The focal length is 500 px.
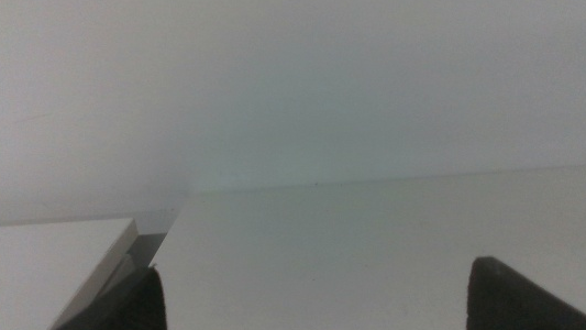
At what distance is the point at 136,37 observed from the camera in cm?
60.2

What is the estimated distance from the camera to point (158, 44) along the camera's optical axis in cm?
60.4

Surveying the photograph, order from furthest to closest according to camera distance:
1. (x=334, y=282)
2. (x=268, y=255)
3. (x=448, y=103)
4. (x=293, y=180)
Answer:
(x=293, y=180) > (x=448, y=103) > (x=268, y=255) > (x=334, y=282)

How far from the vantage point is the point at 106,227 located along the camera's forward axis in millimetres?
615

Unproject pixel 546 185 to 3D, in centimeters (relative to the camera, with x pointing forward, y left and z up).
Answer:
(58.8, -30.3, -2.4)

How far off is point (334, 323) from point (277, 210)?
0.23 meters

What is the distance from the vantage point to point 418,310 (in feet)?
1.33

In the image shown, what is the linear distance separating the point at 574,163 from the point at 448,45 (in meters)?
0.23

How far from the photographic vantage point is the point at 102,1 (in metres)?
0.59

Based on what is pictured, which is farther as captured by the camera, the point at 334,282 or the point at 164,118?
the point at 164,118

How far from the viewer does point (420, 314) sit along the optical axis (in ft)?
1.32

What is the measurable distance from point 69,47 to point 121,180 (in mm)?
181

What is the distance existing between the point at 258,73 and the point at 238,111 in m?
0.06

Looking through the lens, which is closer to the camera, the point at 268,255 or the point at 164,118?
the point at 268,255

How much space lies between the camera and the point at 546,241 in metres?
0.48

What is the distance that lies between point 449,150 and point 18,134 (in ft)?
1.83

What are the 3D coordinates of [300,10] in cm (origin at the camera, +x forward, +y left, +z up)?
(57.8, -0.9, 17.8)

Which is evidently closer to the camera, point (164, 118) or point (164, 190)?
point (164, 118)

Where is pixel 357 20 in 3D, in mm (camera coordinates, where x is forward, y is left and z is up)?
(579, -75, 168)

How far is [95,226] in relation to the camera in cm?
62.2

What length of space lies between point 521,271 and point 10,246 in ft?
1.83

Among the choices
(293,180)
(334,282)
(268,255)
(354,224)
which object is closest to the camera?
(334,282)

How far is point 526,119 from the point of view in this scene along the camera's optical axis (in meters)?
0.61
